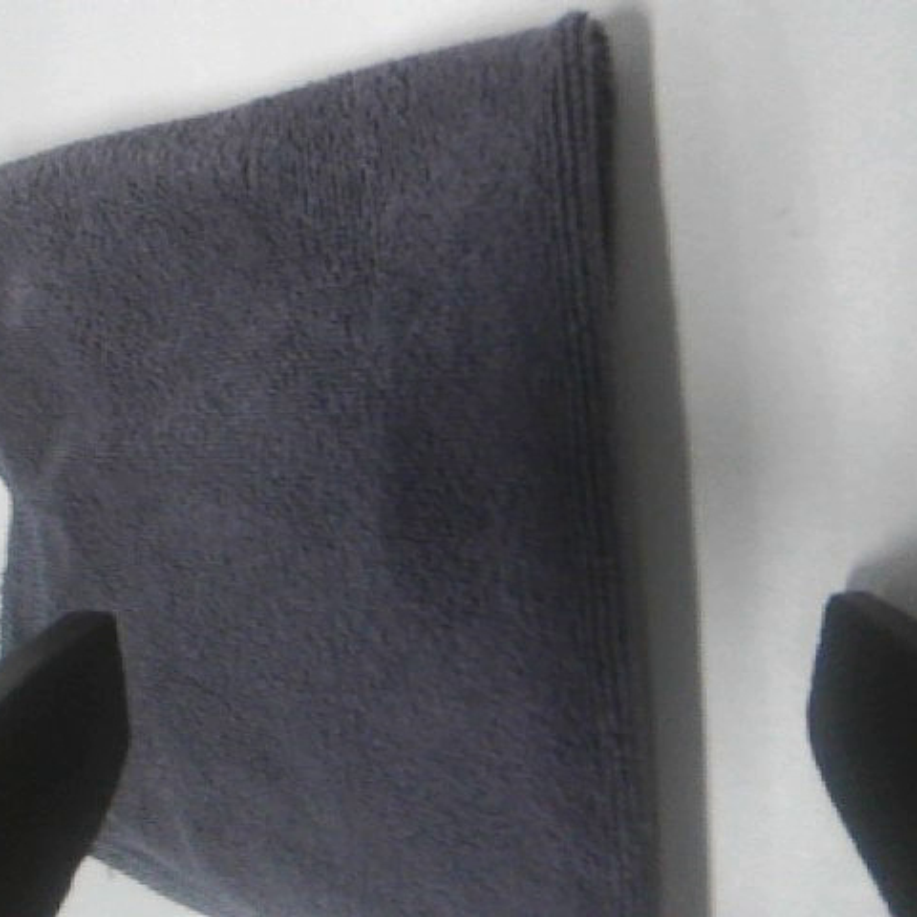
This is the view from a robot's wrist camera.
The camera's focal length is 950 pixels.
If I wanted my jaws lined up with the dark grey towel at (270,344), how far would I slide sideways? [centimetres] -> 2.8 to the left
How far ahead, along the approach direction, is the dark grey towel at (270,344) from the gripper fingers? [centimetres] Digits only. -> 3.4
